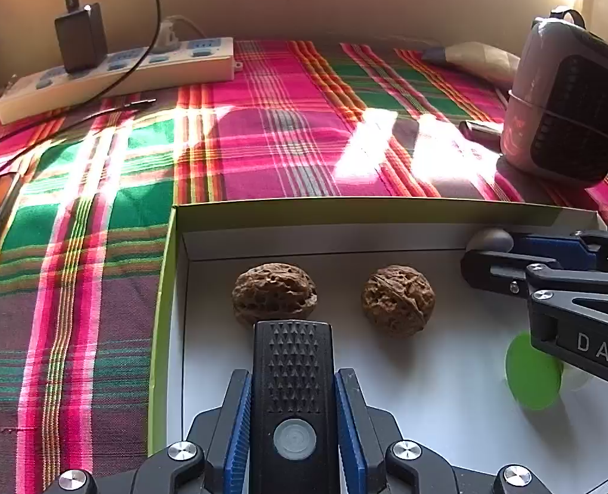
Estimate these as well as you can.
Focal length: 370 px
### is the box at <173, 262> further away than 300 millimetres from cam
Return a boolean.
false

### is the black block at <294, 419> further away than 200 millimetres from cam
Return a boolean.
false

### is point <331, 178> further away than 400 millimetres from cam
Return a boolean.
false

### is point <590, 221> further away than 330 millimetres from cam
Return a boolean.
false

